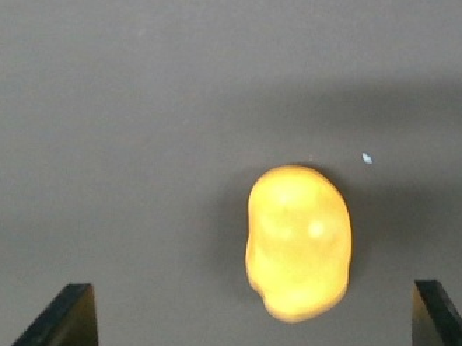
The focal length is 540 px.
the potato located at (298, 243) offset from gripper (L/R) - 0.015 meters right
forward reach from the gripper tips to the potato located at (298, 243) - 0.139 meters
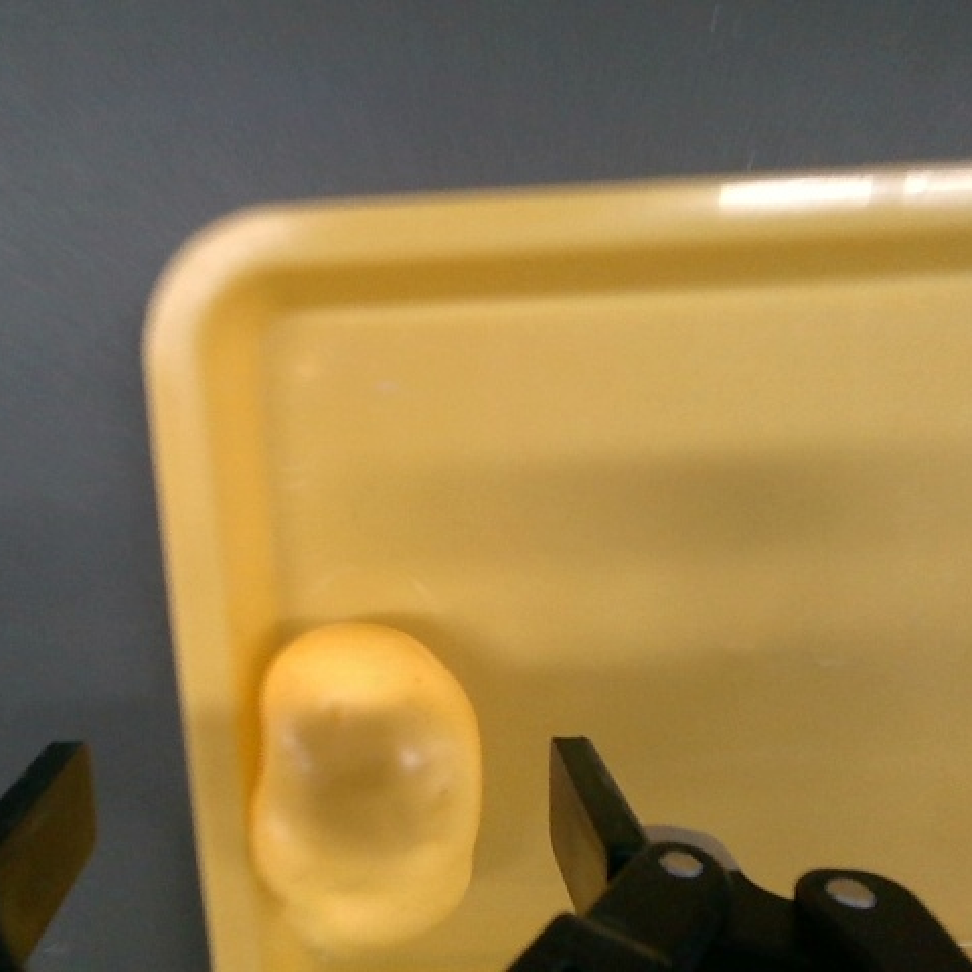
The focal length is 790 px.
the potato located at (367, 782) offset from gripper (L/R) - 0.009 meters right
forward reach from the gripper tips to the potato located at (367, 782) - 0.034 meters
